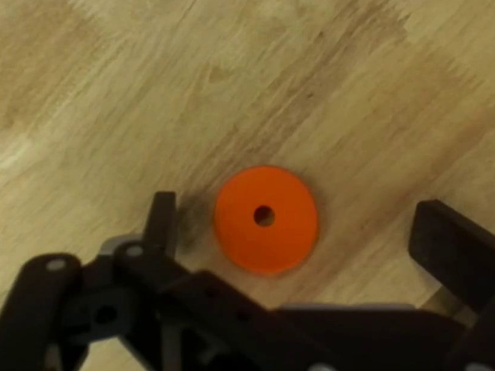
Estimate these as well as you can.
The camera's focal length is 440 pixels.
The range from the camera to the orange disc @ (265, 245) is 15.3 centimetres.
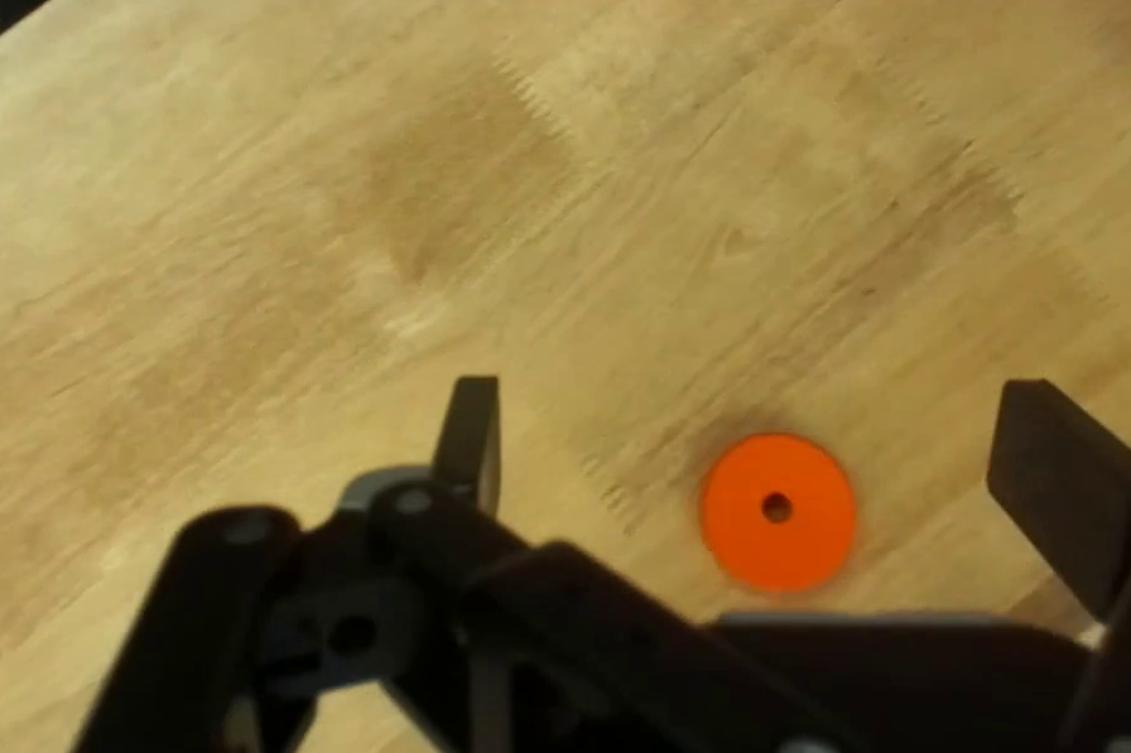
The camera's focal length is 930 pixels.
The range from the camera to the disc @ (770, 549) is 22.2 centimetres.
